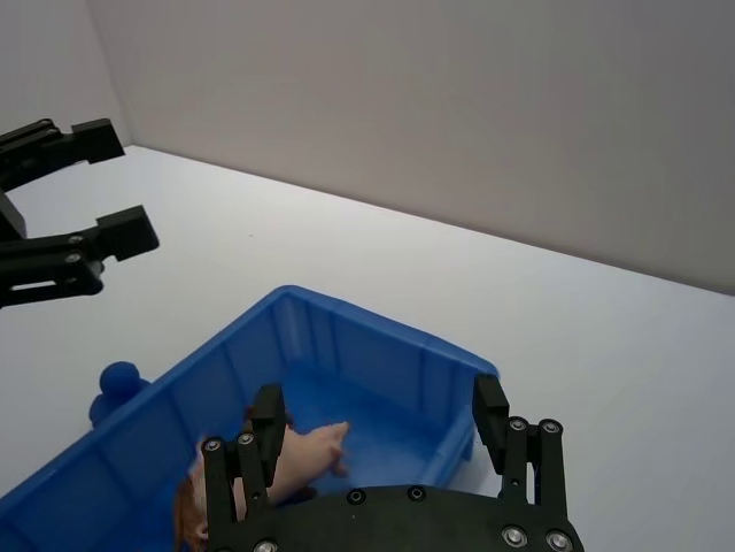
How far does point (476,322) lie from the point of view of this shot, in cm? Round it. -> From where the picture was taken, point (476,322) is about 41cm away.
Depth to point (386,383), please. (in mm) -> Seen from the camera, point (386,383) lies at a depth of 334mm.
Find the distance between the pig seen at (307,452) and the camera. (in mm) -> The distance from the camera to the pig seen at (307,452) is 257mm.
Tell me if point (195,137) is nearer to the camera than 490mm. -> no
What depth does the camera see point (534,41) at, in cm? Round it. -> The z-distance from the camera to point (534,41) is 41cm.
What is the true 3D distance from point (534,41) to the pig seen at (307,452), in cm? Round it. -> A string stretched from point (534,41) to the pig seen at (307,452) would measure 40cm.
